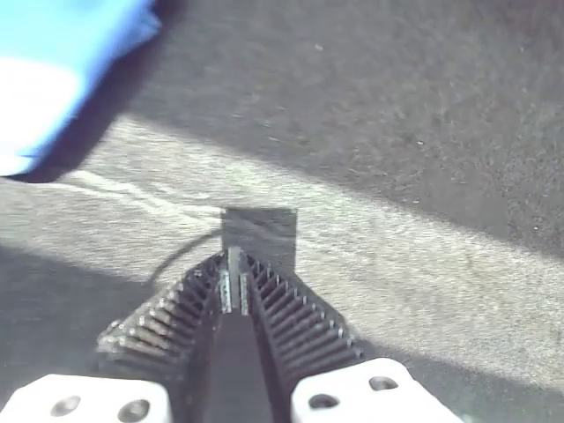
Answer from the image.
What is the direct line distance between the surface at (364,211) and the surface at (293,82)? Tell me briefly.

The surface at (293,82) lies at a distance from the surface at (364,211) of about 6.8 centimetres.

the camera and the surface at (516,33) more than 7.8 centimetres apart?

Yes.

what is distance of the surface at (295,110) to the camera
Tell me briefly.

From the lens, the surface at (295,110) is about 17.0 centimetres away.

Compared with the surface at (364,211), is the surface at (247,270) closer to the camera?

Yes.

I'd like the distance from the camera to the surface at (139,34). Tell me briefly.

The surface at (139,34) is at a depth of 15.3 centimetres.

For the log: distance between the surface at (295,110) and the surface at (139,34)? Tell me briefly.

The estimated distance from the surface at (139,34) to the surface at (295,110) is 6.7 centimetres.

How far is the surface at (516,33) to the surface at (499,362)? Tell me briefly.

The real-world distance between the surface at (516,33) and the surface at (499,362) is approximately 16.8 centimetres.

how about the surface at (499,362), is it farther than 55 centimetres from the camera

No.

